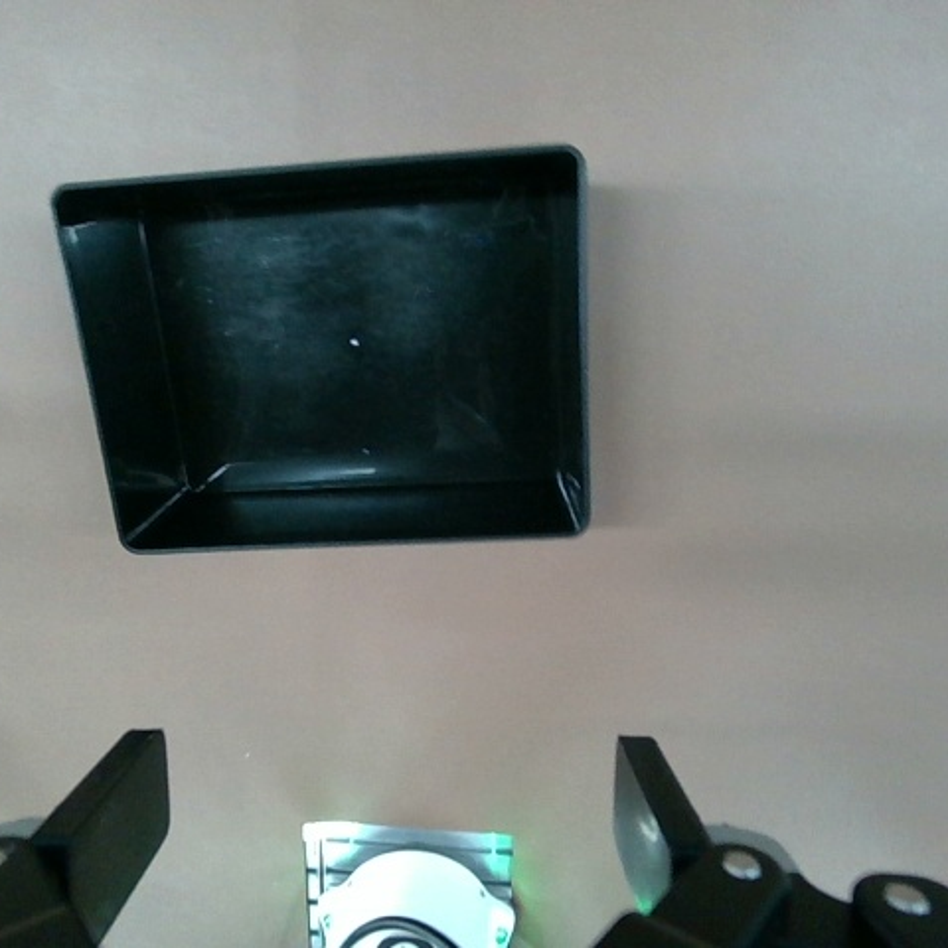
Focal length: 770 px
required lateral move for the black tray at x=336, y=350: left
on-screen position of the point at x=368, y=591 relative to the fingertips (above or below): above
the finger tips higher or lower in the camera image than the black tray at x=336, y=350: lower
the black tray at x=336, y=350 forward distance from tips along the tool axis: 429 millimeters
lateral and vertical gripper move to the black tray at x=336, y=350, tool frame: 70 millimeters left and 106 millimeters up
